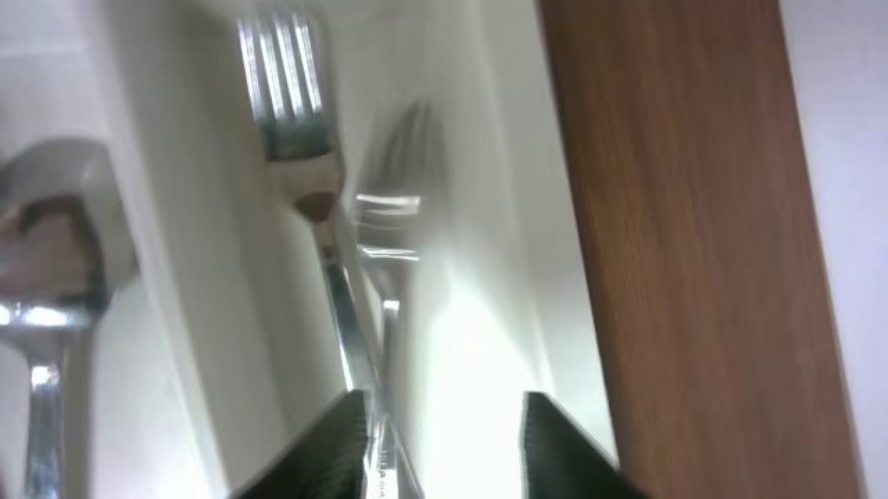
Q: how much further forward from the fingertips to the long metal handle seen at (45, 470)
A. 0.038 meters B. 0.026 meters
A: B
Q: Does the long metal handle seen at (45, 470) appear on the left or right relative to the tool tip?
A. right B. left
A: B
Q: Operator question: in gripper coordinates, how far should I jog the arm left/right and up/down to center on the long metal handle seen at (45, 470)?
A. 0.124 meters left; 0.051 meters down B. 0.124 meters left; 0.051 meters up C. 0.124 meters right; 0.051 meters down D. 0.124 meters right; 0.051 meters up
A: A
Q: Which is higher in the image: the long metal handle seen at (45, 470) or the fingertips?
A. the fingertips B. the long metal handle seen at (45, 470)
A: A
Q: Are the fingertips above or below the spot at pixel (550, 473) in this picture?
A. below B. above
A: B
